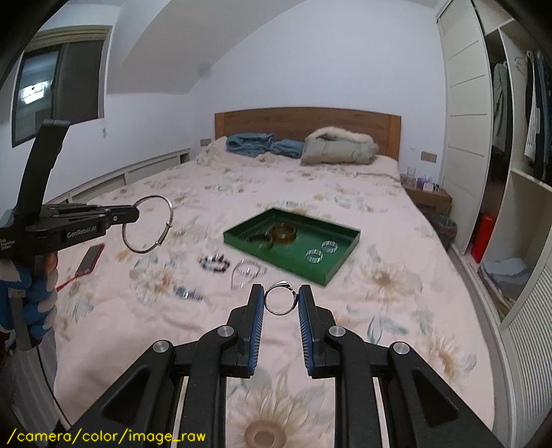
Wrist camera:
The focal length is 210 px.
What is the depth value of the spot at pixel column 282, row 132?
Approximately 1.87 m.
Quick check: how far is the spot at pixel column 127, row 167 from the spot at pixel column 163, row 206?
It comes to 1.34 m.
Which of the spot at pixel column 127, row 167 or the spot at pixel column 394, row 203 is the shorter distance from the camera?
It looks like the spot at pixel column 394, row 203 is nearer.
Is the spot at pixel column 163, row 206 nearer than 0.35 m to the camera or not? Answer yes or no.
no
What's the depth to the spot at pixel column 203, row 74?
Depth: 1.80 m.
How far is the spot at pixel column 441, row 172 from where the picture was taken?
1.54 m from the camera.
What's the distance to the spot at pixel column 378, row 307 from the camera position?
0.34 m, roughly.
